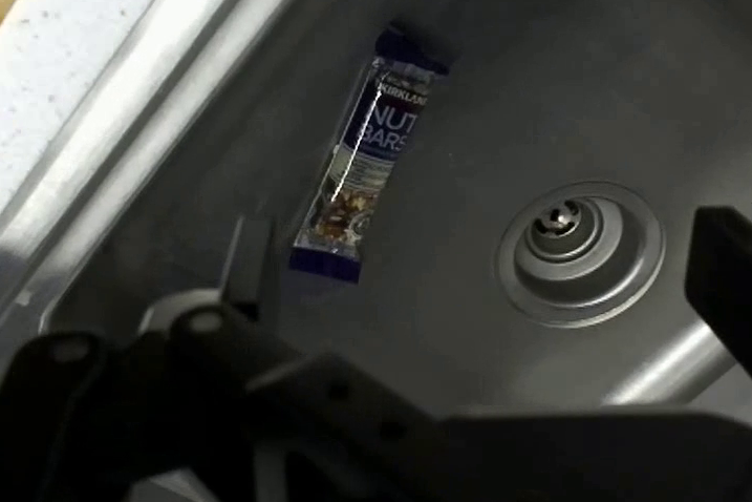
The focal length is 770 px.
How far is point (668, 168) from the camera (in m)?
0.49
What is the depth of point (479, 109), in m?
0.46
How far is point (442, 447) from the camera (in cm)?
8.1
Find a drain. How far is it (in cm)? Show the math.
Position in the image: (580, 244)
Edge pixels: (511, 299), (650, 210)
Span in the image = √((650 - 511)² + (299 - 210)²) = 165 px
Physical span ≈ 11.1 cm
Distance = focal length · physical span / span in the image = 770 · 11.1 / 165 = 51.8 cm
